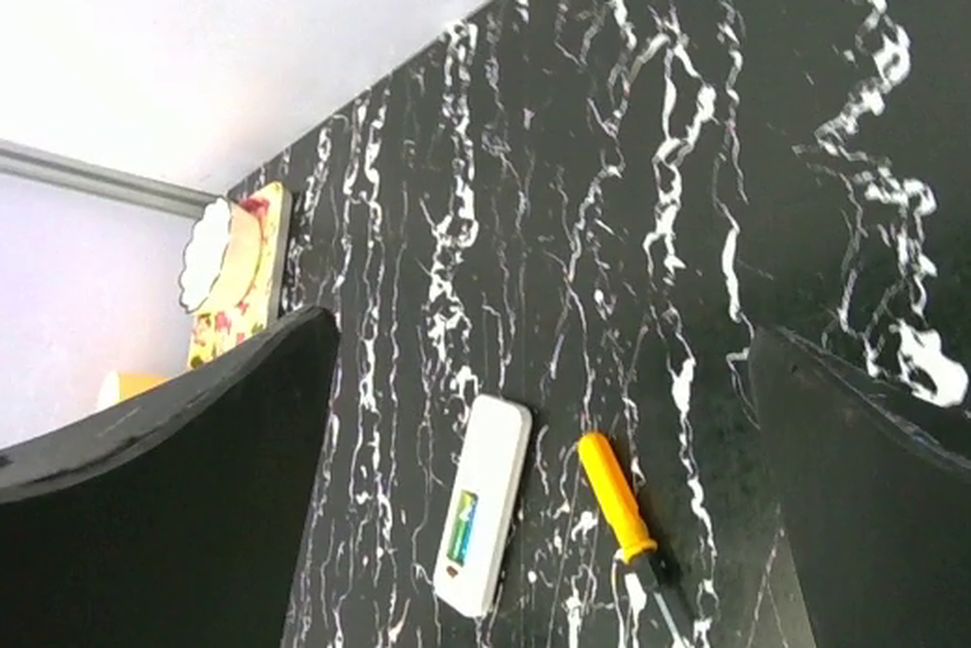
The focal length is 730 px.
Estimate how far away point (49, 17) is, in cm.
62.7
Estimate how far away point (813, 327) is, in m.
0.35
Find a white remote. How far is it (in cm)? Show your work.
Pixel: (497, 424)
Edge pixels: (457, 612), (504, 400)
Apparent span = √((504 - 457)² + (612 - 400)²) = 217 px
True span ≈ 13.3 cm
Depth = focal length · true span / apparent span = 730 · 13.3 / 217 = 44.7 cm
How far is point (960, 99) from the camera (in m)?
0.32
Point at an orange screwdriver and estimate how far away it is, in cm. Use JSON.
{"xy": [639, 549], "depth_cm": 37.6}
